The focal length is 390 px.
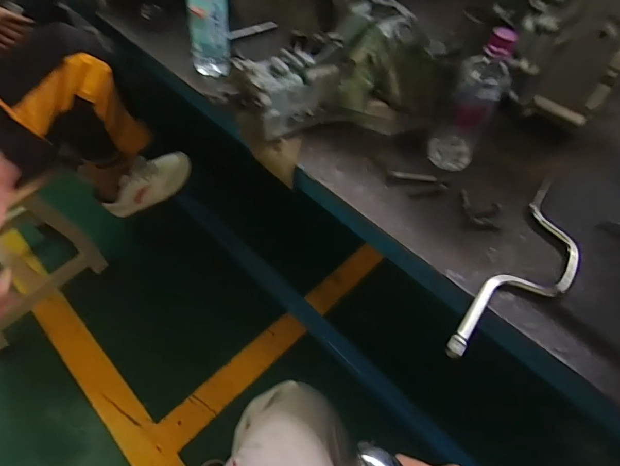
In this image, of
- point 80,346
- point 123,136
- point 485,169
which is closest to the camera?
point 485,169

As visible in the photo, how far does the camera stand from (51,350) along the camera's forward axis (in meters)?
1.09

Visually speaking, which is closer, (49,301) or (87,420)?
(87,420)

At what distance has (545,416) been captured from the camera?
810 mm

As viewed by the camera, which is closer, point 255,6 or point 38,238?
point 255,6

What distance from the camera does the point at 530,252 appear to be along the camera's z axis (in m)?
0.56

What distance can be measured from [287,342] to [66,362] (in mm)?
601

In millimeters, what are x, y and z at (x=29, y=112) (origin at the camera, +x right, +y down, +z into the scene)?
(-520, -223, 732)

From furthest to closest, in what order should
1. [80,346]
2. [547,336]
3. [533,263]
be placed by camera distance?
[80,346] → [533,263] → [547,336]

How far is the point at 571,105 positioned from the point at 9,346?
4.633 ft

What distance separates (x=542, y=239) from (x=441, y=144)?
202 millimetres

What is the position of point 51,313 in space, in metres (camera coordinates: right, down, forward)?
(-0.748, 0.231, 1.139)

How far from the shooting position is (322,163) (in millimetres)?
607

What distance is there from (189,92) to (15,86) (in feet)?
0.99

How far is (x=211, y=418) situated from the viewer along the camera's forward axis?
1008 mm

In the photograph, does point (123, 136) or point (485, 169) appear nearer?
point (485, 169)

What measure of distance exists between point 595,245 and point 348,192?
0.35 m

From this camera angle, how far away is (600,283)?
53.6cm

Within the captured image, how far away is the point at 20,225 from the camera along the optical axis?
1318mm

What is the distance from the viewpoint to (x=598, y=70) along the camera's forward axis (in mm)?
597

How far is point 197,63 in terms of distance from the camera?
2.412ft

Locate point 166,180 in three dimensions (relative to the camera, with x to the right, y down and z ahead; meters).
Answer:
(-0.405, -0.148, 1.112)

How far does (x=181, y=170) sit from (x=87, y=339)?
1.809 ft
